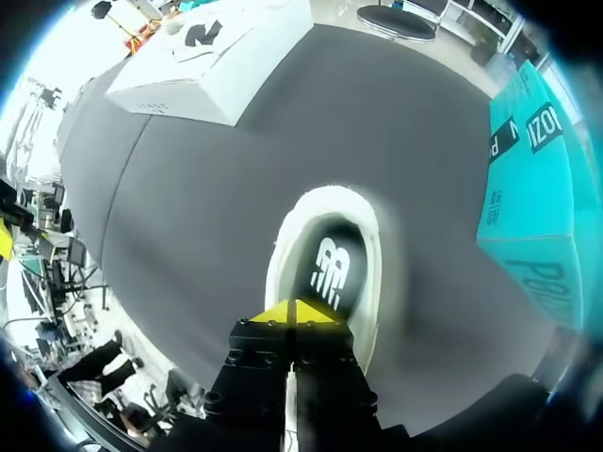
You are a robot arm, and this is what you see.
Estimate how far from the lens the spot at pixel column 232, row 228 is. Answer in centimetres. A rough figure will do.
23
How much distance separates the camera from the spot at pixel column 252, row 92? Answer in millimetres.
232
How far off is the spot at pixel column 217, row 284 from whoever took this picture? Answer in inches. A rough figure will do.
9
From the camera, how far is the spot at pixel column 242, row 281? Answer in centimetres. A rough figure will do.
22
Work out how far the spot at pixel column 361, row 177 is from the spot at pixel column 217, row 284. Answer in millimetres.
214
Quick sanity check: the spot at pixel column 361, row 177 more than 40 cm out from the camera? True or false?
false
